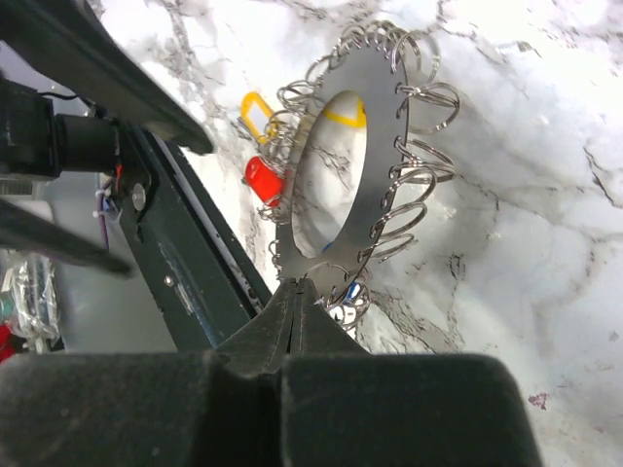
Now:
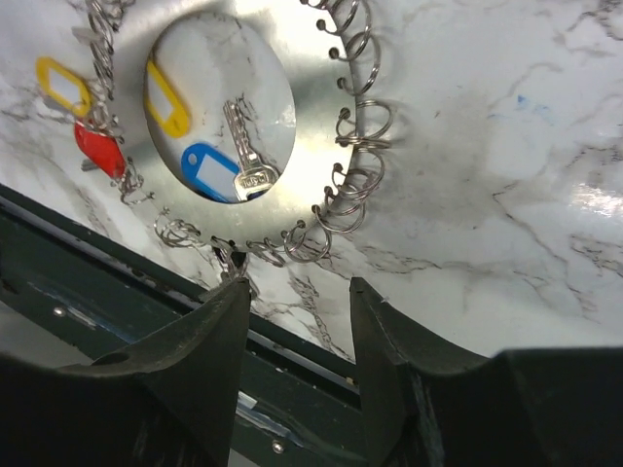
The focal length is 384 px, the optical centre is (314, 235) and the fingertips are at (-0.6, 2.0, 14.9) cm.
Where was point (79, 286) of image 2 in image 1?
[198, 273]
